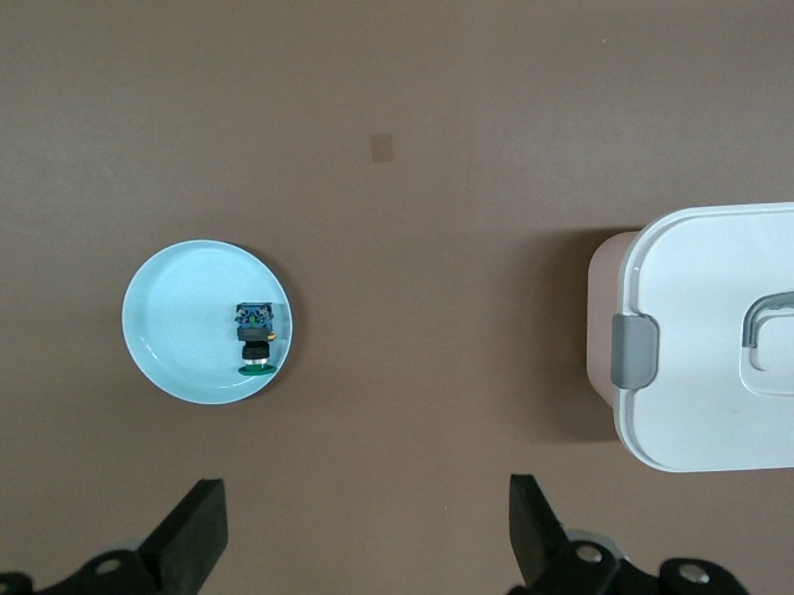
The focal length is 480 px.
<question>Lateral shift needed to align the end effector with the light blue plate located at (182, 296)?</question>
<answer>Left: 23.3 cm</answer>
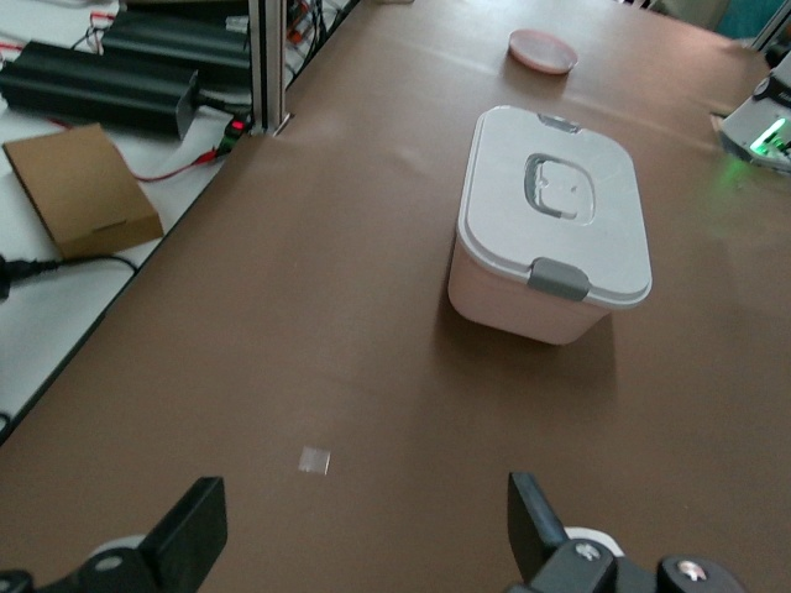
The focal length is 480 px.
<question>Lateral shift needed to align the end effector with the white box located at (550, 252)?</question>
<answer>Right: 17.8 cm</answer>
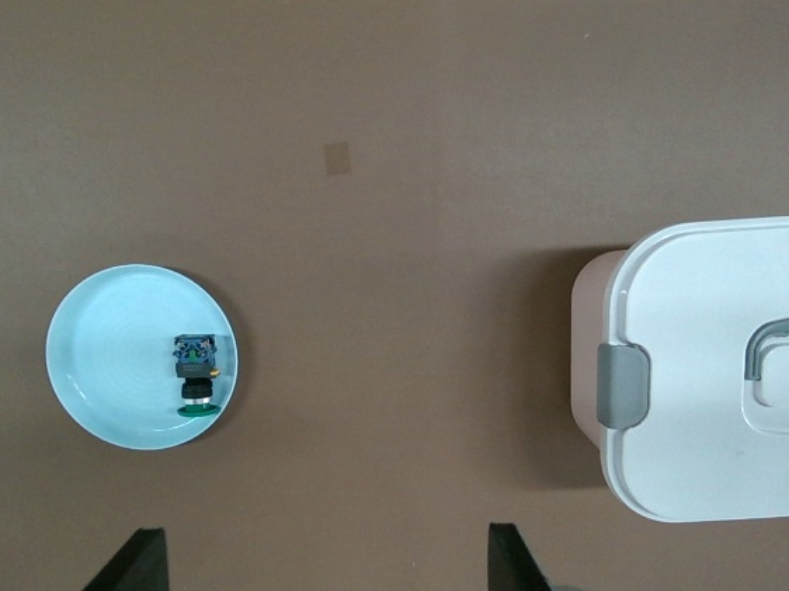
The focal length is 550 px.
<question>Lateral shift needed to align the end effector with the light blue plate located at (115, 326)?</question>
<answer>Left: 23.7 cm</answer>
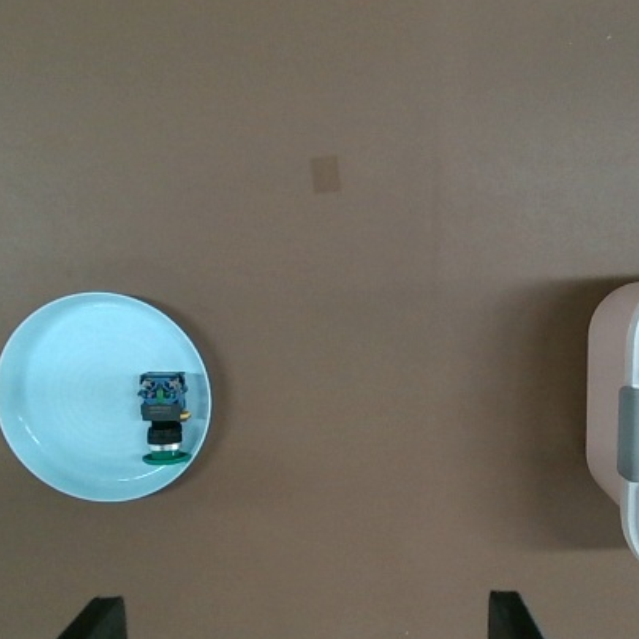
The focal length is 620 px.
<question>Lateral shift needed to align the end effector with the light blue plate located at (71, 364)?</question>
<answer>Left: 23.3 cm</answer>
